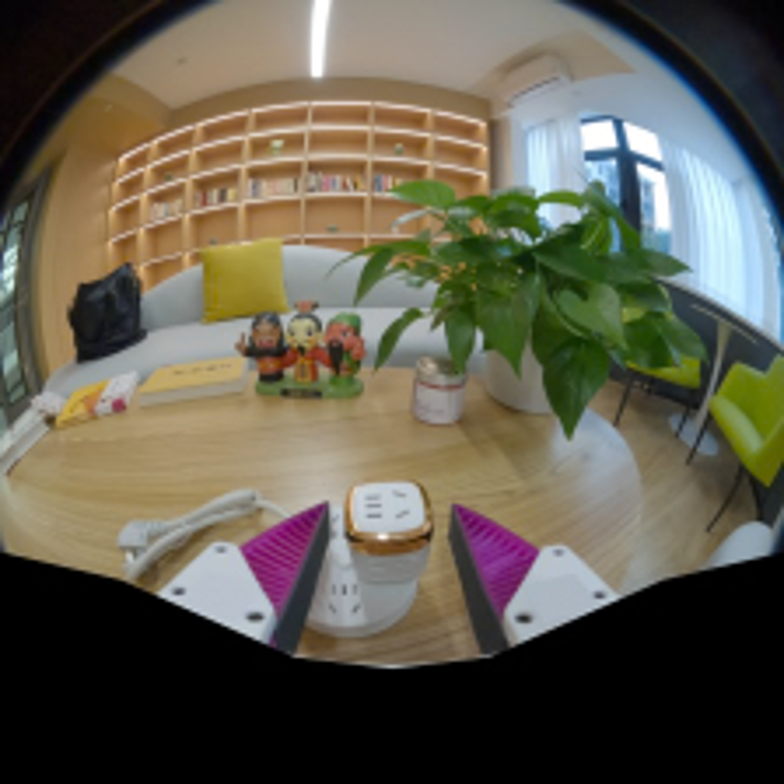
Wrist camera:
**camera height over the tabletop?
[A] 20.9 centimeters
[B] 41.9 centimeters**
A

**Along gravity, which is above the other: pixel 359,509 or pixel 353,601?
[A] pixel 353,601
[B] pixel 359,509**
B

